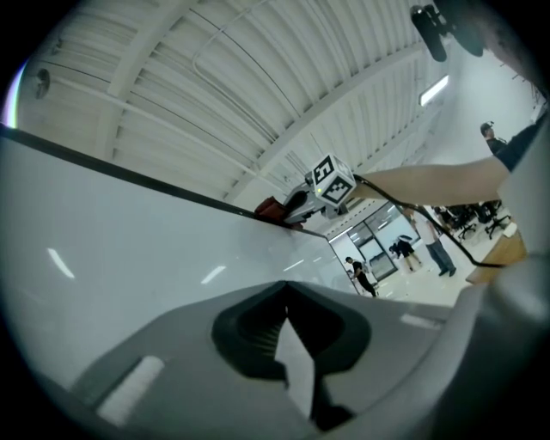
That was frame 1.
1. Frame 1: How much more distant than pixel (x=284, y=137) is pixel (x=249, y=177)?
approx. 247 millimetres
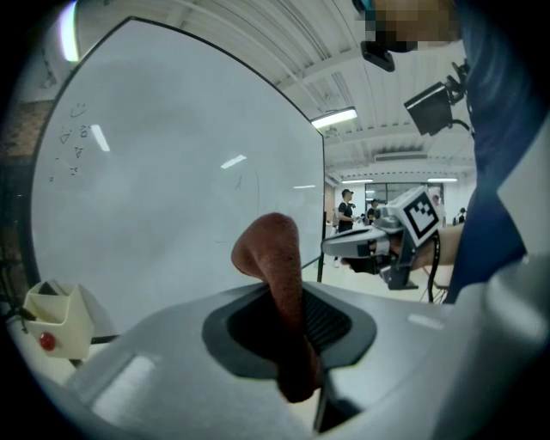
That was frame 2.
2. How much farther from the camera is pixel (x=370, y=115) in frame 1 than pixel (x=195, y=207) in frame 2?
1047 millimetres
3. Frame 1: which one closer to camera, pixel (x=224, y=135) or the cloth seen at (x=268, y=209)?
the cloth seen at (x=268, y=209)
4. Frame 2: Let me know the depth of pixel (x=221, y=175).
approx. 330 millimetres
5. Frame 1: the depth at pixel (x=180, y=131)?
approx. 821 millimetres
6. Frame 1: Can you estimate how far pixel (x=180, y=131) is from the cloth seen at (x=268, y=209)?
approx. 1219 millimetres
